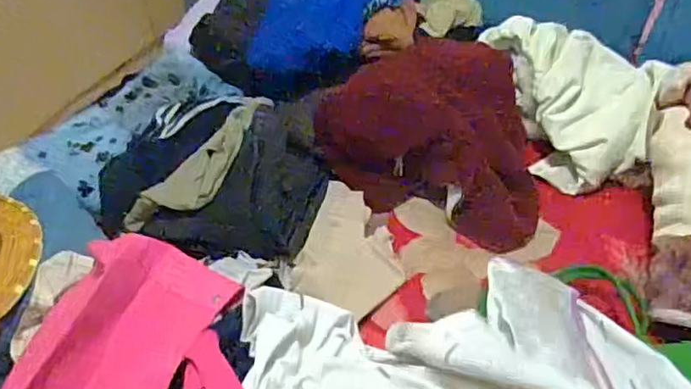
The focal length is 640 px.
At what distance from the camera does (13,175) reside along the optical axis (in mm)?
989

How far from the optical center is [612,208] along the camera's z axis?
112.4 cm

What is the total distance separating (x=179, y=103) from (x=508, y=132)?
0.614 meters

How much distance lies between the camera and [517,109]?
1224 mm

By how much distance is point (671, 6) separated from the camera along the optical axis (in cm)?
168.8

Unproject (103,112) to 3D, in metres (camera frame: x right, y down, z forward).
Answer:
(-0.471, -0.160, 1.221)

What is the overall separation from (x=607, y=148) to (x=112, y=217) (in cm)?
85.7

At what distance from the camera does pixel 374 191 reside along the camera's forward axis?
114.0 cm

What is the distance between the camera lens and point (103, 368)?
27.75 inches

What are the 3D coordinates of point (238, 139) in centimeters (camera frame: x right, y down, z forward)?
(-18.6, -9.5, 110.1)

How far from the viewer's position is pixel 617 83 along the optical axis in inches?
48.69

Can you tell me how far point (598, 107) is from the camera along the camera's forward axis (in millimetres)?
1197

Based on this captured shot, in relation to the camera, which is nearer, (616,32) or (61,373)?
(61,373)

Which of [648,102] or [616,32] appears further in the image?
[616,32]

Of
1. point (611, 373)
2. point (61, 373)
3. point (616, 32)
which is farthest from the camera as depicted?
point (616, 32)

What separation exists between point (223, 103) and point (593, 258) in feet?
2.324

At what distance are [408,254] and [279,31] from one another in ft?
1.835

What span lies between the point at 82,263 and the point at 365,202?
0.487 m

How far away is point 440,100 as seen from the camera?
49.14 inches

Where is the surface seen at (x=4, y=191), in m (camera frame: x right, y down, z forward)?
(-0.523, -0.004, 0.956)

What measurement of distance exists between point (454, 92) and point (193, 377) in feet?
2.628

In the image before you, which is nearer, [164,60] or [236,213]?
[236,213]

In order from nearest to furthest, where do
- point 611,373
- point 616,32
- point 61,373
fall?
point 61,373 → point 611,373 → point 616,32
